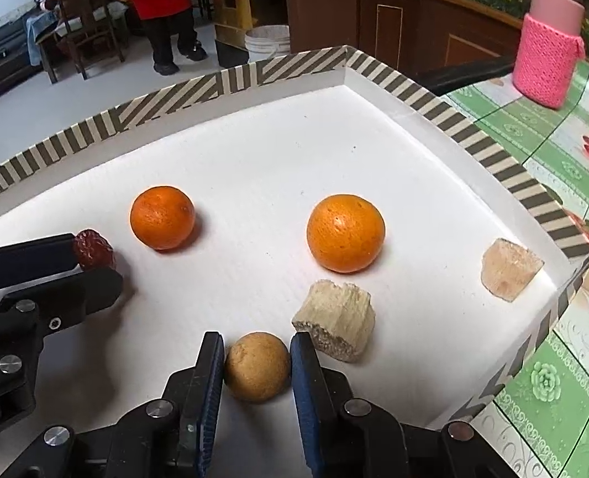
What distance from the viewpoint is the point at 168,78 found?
2102 mm

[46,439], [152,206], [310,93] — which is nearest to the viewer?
[46,439]

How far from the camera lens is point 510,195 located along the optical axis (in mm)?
169

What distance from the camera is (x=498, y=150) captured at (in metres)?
0.17

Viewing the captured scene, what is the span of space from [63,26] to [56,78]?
653mm

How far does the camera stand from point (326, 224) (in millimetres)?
139

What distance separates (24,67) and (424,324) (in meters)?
4.43

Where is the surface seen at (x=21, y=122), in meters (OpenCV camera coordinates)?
(-2.152, -1.002, 1.977)

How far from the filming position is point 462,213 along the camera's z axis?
0.595ft

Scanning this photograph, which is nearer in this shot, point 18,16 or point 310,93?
point 310,93

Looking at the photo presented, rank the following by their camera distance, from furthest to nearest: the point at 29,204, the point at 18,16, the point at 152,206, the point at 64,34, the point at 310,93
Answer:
the point at 18,16 → the point at 64,34 → the point at 310,93 → the point at 29,204 → the point at 152,206

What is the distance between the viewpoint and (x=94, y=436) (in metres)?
0.06

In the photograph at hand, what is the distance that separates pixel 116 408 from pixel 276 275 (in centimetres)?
9.0

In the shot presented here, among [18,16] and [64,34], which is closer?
[64,34]

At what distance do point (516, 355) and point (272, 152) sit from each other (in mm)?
170

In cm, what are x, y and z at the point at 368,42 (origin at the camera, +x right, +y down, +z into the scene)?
(32.2, -80.1, 120.7)

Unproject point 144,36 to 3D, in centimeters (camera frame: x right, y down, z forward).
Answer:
(-154.4, -225.8, 297.8)

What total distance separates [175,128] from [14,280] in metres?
0.14

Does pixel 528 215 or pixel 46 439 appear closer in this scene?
pixel 46 439

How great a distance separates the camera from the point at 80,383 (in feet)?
0.37

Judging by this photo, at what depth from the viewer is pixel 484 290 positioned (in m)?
0.15

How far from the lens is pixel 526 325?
5.45 inches

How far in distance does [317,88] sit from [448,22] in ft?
3.81
